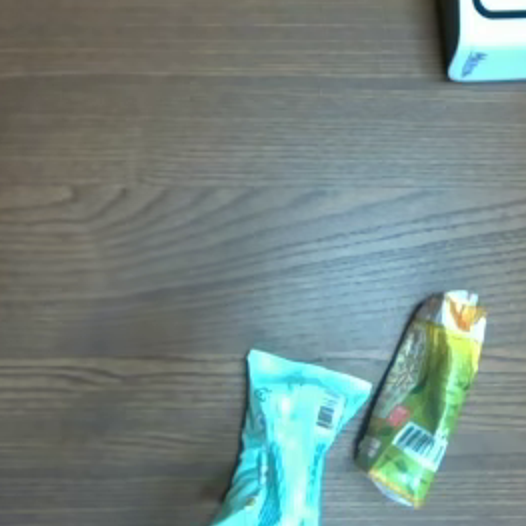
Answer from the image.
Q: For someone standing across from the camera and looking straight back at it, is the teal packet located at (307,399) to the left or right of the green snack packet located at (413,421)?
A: Right
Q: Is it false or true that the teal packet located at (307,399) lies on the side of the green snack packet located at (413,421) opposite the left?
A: False
